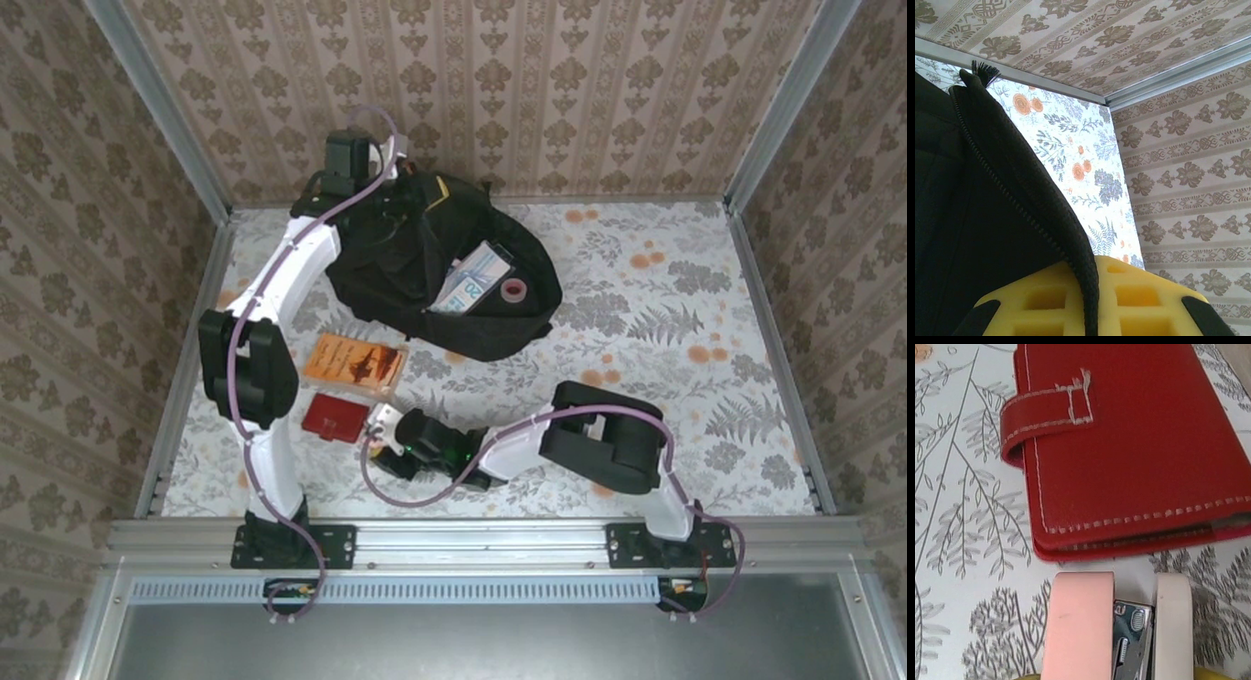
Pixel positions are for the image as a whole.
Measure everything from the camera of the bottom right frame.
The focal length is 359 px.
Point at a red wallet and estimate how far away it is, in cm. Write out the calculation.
Pixel: (1133, 445)
Opposite edges: (1003, 459), (1228, 419)
Size in the image = √((1228 - 1003)² + (459 - 419)²) = 229 px
Physical size ≈ 8.1 cm
Distance from the camera = focal length × physical size / size in the image = 359 × 8.1 / 229 = 12.7 cm
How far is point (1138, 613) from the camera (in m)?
0.092
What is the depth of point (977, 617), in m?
0.110
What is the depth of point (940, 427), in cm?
15.1
